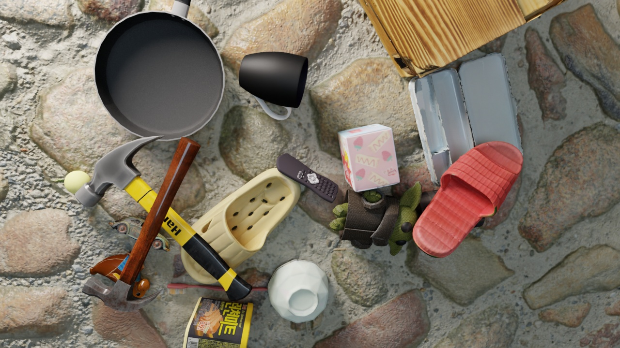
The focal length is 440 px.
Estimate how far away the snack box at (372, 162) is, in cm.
75.8
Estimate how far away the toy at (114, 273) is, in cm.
79.1
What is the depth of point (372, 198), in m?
0.739
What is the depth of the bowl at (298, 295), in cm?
81.0
